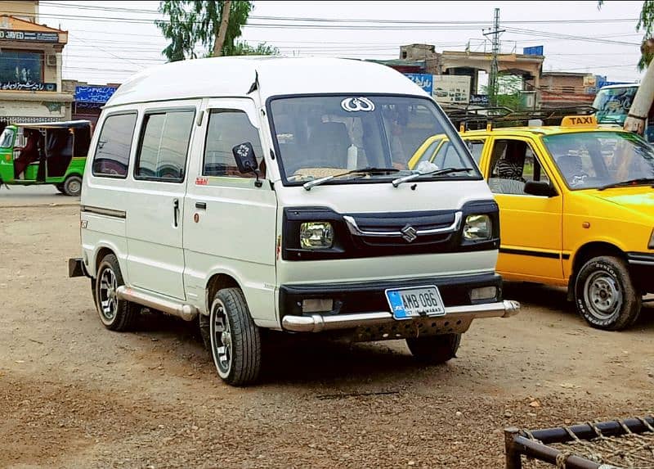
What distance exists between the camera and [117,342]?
871 cm

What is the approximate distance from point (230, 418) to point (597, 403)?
242cm

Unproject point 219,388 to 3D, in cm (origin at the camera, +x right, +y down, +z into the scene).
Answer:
(-76, 108, 696)

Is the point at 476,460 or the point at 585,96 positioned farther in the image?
the point at 585,96

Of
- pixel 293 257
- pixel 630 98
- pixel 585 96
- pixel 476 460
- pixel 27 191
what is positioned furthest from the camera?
pixel 585 96

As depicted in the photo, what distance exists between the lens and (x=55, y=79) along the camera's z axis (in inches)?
2151

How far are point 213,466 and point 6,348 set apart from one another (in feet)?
12.5

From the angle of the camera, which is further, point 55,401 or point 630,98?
point 630,98

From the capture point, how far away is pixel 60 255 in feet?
47.3

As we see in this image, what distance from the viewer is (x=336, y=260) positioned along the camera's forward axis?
639 cm

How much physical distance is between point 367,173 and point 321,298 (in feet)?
3.24

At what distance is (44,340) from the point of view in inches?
345

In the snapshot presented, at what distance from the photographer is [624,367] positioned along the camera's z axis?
7.68m

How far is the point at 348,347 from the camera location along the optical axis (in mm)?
8391

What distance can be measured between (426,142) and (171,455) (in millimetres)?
3077

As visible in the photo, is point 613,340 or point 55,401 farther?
point 613,340

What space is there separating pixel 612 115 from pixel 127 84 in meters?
18.7

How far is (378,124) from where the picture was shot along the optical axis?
7.16 m

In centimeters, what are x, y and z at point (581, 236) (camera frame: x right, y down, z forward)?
(238, 2, 925)

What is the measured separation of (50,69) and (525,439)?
54136 mm

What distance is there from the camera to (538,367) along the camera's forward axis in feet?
25.2

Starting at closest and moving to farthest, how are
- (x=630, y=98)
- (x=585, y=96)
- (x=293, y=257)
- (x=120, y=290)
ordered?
(x=293, y=257), (x=120, y=290), (x=630, y=98), (x=585, y=96)

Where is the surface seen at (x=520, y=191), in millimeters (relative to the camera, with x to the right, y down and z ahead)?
(1965, -432, 10039)
